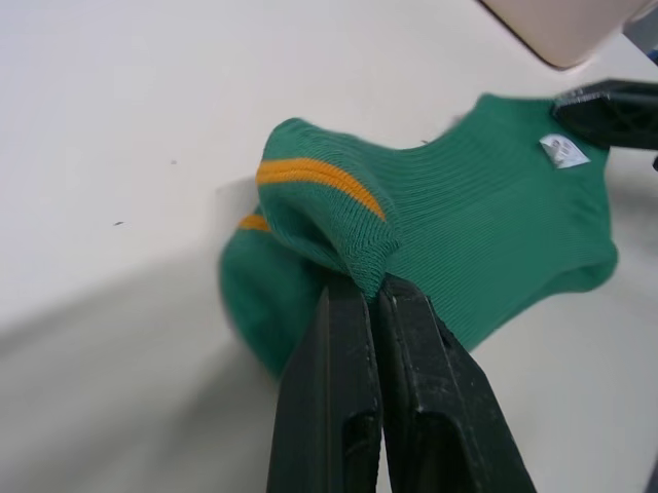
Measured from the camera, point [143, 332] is 4.5 inches away.
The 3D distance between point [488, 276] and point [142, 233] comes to 4.8 inches.
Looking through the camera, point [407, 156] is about 6.4 inches away.
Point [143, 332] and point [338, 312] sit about 2.7 inches from each other.
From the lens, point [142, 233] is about 5.0 inches away.
